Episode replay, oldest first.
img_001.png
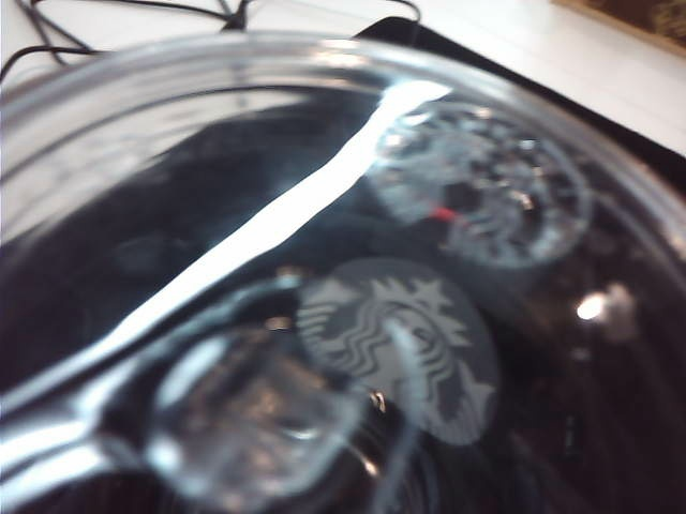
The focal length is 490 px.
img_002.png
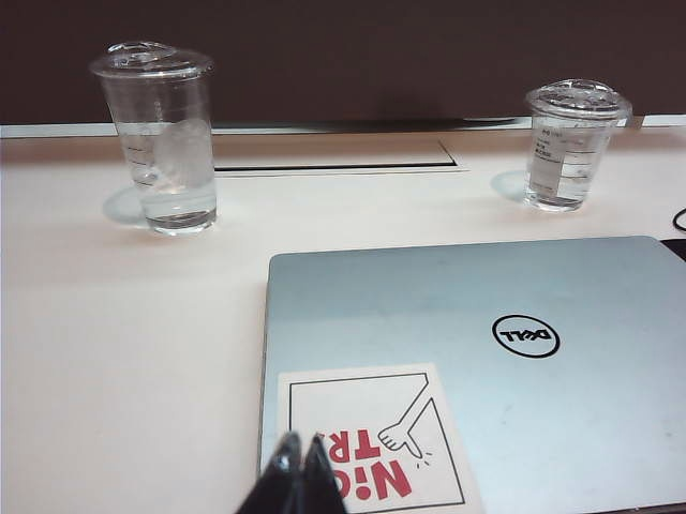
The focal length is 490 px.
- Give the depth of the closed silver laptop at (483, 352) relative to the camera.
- ~30.2 centimeters
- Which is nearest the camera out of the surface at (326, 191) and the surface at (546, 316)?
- The surface at (546, 316)
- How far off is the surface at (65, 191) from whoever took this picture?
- ~53.5 centimeters
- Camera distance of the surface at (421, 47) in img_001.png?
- ~32.0 centimeters
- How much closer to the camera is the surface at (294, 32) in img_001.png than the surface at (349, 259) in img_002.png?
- 7.7 centimeters
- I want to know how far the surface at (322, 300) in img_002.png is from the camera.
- ~34.8 centimeters
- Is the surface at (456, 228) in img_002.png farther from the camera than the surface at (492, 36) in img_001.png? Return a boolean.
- True
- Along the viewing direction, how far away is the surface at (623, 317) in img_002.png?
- ~33.0 centimeters
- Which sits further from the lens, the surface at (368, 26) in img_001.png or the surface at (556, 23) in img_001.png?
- The surface at (556, 23) in img_001.png
